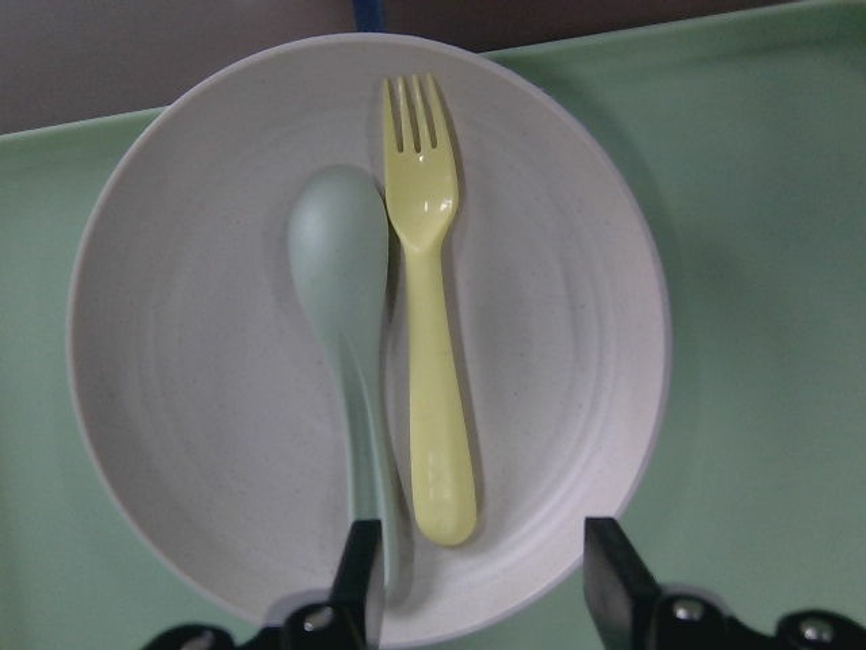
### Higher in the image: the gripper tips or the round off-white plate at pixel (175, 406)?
the round off-white plate at pixel (175, 406)

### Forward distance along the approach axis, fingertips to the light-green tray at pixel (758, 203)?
~67 millimetres

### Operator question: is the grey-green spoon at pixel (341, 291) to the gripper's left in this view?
yes

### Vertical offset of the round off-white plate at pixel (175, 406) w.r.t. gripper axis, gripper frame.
up 20 millimetres

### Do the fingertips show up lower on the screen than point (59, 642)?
no

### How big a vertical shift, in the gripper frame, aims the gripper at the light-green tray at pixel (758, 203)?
up 94 millimetres

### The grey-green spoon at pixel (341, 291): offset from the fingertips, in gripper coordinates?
left 45 millimetres / up 64 millimetres / forward 61 millimetres

